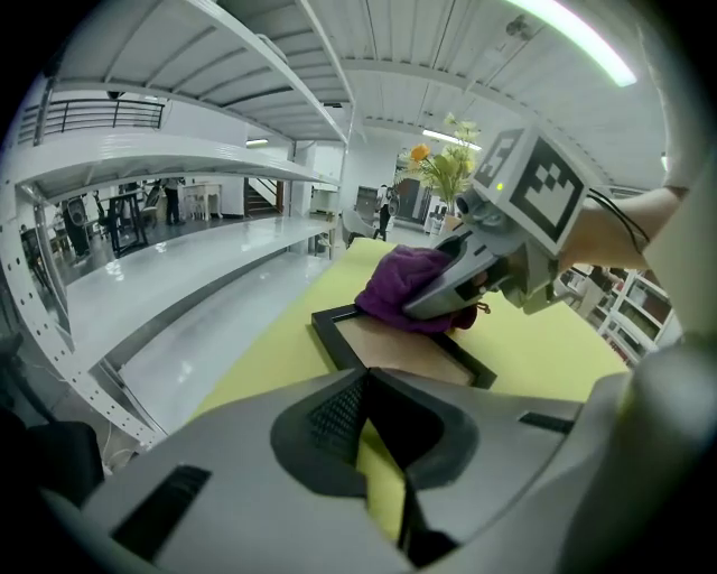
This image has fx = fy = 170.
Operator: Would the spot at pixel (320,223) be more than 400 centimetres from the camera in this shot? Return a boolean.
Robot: false
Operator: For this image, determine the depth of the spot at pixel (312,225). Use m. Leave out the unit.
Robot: 1.334
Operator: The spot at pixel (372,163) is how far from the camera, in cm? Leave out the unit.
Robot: 428.4
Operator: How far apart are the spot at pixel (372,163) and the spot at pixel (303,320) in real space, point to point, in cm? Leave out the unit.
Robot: 551.1
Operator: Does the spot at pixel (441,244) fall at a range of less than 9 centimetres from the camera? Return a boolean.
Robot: false
